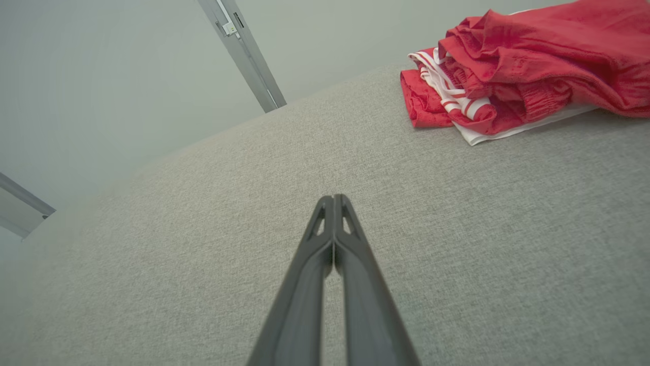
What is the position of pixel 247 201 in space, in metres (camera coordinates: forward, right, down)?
(0.257, -0.080, 0.018)

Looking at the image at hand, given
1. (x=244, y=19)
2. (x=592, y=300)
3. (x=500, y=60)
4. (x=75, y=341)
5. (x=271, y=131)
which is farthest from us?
(x=244, y=19)

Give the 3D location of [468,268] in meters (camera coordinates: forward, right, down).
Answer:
(0.149, 0.085, 0.051)

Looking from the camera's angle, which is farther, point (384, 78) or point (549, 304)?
point (384, 78)

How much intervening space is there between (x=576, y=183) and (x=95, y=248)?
0.488m

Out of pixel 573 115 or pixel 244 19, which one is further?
pixel 244 19

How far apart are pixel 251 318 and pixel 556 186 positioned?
22.4cm

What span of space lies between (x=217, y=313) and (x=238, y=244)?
0.183 ft

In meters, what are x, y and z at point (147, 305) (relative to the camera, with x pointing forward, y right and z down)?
(0.213, -0.155, 0.106)

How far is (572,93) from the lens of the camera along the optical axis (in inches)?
6.62

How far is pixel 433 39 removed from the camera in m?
0.658

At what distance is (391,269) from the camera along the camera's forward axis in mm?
164

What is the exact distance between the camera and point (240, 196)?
26.6 centimetres

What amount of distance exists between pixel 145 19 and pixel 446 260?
0.791 m

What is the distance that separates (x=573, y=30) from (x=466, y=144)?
122mm

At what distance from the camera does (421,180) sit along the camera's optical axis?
20.0cm

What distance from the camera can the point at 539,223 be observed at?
151 mm

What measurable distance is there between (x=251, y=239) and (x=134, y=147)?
2.696ft

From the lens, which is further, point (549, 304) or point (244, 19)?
point (244, 19)

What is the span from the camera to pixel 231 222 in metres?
0.243

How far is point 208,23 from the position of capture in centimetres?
59.7

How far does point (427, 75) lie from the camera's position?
11.10 inches

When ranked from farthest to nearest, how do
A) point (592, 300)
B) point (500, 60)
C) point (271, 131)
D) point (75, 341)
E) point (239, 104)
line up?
point (239, 104), point (271, 131), point (75, 341), point (500, 60), point (592, 300)
